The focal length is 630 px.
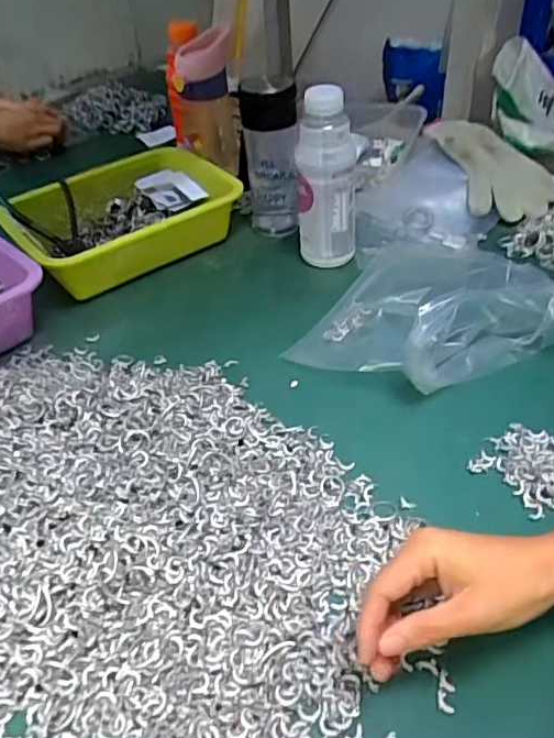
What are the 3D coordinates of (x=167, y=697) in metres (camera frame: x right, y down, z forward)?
(-0.068, 0.204, 0.386)

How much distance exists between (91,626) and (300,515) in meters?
0.168

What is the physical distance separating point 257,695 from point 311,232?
1.660ft

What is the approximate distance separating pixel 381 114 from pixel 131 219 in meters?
0.423

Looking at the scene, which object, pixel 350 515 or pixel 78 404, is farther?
pixel 78 404

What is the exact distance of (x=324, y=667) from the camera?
0.399m

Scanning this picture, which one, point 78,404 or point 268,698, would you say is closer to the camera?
point 268,698

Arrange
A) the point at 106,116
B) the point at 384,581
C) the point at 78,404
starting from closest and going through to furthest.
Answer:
the point at 384,581 → the point at 78,404 → the point at 106,116

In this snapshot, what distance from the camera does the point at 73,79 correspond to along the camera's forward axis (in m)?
2.186

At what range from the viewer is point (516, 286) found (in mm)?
587

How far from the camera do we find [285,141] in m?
0.768

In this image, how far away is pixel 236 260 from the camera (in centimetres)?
78.5

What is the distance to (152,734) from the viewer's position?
37.2 centimetres

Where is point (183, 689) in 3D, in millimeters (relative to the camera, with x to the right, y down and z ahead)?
(-59, 201, 389)

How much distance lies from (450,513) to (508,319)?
0.743 ft

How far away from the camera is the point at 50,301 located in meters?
0.721

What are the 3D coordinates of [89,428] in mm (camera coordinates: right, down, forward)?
(-160, 51, 535)

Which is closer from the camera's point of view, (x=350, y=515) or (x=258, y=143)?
(x=350, y=515)

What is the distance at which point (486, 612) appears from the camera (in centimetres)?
33.0

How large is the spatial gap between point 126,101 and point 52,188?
42.0cm

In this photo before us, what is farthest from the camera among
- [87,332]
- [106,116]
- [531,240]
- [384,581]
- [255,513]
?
[106,116]

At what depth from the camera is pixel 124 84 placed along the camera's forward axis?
1.185 meters

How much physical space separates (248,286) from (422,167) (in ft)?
0.983
